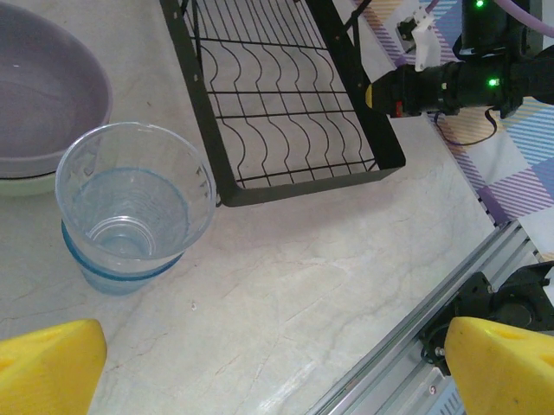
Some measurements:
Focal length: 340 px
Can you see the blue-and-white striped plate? No
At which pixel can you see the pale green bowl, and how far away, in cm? 26,183, 27.3 cm
